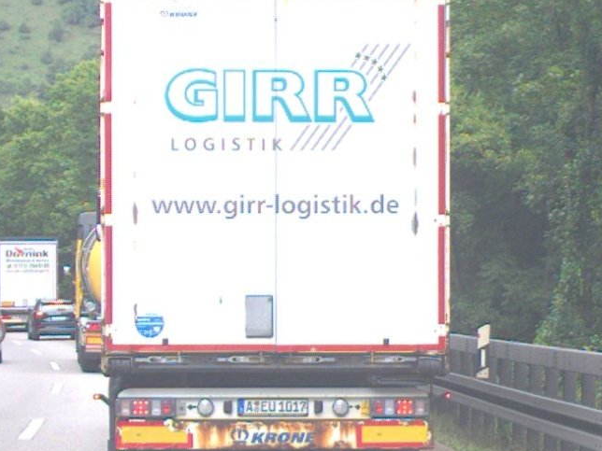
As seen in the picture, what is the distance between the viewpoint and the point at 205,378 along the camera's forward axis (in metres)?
23.9

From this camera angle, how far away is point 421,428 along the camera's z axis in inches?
901

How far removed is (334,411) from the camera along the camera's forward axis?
23.1m

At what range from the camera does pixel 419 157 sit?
74.6 ft

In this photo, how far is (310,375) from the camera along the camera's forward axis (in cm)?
2651

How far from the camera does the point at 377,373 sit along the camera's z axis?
2387 centimetres

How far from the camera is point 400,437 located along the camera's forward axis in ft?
75.2

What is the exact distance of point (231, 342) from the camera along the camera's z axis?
74.2ft
